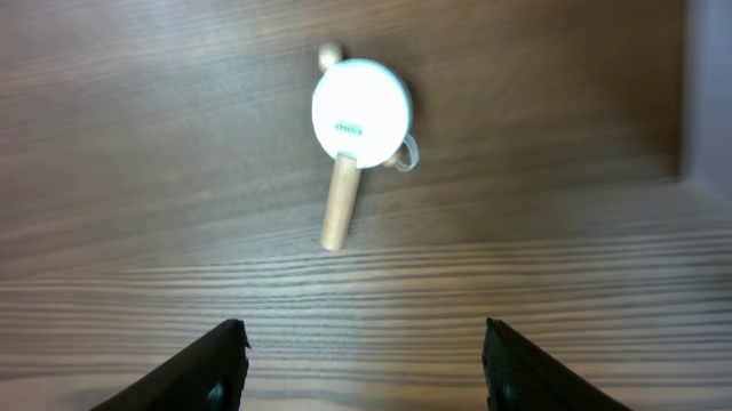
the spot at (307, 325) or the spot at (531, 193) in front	spot at (531, 193)
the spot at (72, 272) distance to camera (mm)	254
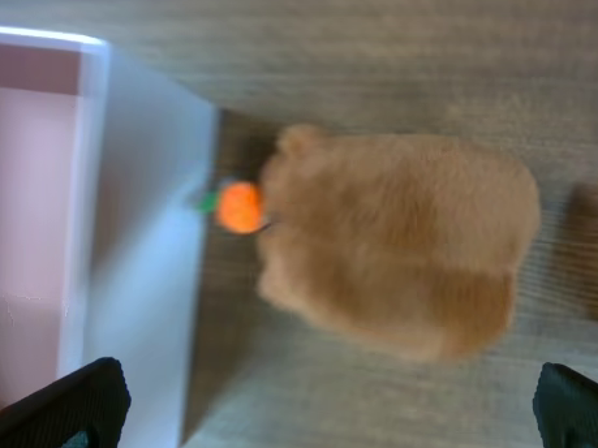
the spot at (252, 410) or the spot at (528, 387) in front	spot at (528, 387)
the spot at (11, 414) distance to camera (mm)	69
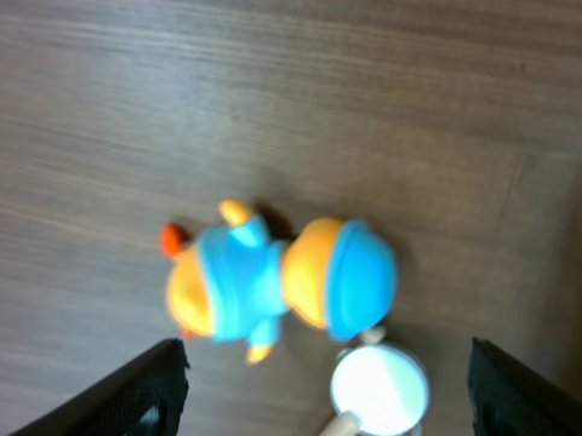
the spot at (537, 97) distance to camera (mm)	178
